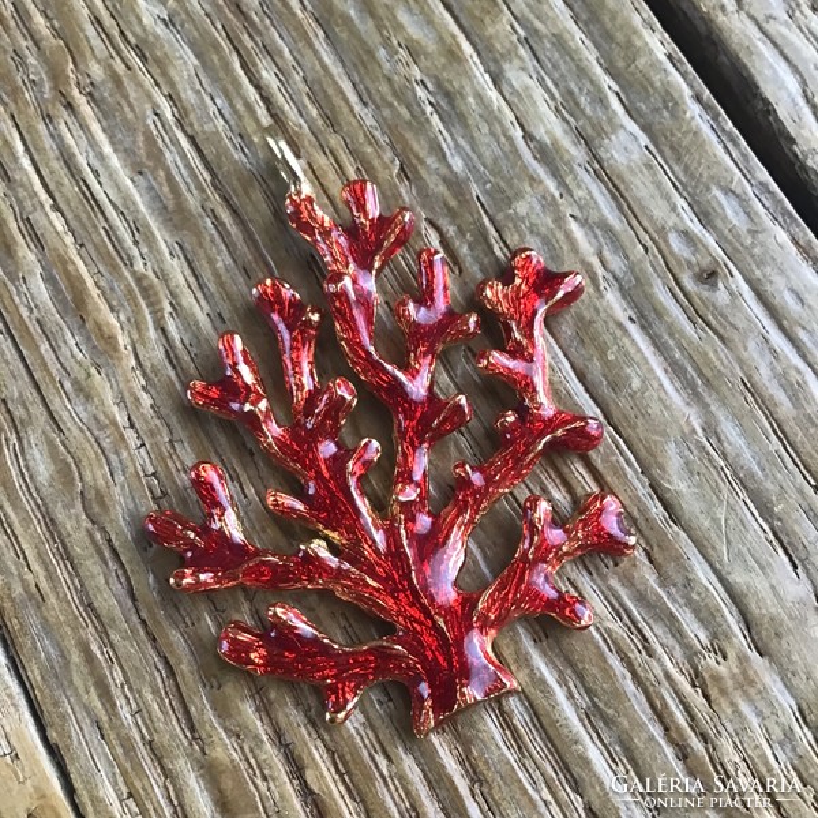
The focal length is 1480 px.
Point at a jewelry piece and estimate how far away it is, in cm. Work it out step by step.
Location: (333, 475)
Opposite edges: (370, 184), (419, 732)
Apparent size = √((419 − 370)² + (732 − 184)²) = 550 px
True size ≈ 6.4 cm
Distance = focal length × true size / apparent size = 1480 × 6.4 / 550 = 17.2 cm
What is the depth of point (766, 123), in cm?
18.2
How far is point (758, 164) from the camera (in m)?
0.180
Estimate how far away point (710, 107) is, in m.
0.182
